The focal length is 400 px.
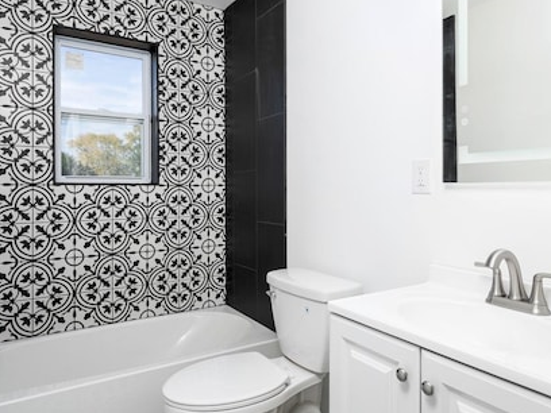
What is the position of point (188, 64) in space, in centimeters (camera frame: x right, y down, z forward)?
(-58, -95, 261)

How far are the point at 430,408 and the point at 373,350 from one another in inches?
7.4

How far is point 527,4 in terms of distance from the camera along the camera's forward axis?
3.90 feet

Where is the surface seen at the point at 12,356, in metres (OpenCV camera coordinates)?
(-1.37, 0.78, 2.06)

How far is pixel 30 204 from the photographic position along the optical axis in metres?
2.15

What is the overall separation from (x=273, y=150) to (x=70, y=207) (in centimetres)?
121

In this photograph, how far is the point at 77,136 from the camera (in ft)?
7.75

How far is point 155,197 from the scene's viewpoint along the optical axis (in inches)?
99.2

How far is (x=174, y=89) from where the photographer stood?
256 cm

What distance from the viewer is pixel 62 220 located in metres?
2.24

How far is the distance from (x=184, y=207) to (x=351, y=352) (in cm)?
176

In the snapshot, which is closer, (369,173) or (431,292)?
(431,292)

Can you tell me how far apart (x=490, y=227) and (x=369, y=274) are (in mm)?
566

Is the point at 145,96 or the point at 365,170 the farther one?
the point at 145,96

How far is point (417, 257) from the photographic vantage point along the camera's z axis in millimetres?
1497

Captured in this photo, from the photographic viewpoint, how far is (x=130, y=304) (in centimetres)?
246

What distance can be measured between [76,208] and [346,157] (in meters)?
1.56

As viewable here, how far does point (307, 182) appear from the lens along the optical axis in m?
2.07

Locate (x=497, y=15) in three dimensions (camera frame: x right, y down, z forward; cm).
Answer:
(70, -60, 126)

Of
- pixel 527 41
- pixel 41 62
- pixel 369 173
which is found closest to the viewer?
pixel 527 41

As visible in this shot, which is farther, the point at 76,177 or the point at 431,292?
the point at 76,177

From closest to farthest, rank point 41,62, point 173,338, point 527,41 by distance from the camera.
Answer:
1. point 527,41
2. point 41,62
3. point 173,338

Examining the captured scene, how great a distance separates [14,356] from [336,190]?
73.7 inches
